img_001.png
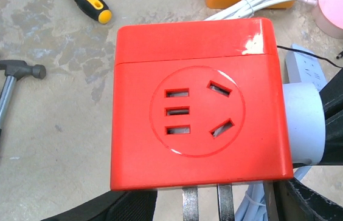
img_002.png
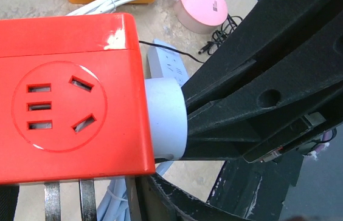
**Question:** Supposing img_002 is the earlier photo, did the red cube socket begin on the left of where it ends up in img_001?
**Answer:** yes

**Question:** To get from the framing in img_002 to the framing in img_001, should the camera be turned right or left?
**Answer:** left

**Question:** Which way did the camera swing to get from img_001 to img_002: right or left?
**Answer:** right

